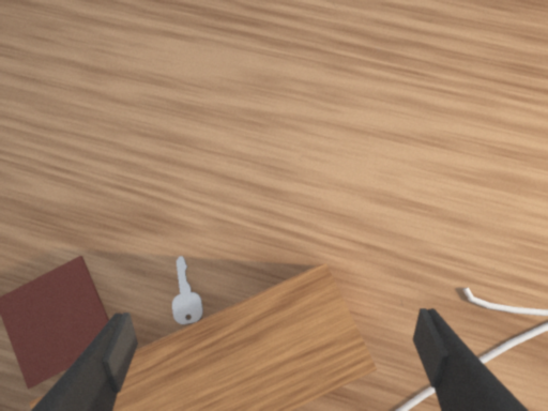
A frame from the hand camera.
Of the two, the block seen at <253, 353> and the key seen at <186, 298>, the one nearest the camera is the block.
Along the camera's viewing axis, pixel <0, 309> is 25.9 centimeters out.
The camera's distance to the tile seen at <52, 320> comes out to 25.7 centimeters.
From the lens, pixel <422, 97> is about 27.3 centimeters away.
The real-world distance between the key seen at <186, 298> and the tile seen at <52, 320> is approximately 9.1 centimeters.
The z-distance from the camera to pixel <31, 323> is 25.7 centimeters.
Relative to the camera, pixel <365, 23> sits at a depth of 28.5 centimeters.
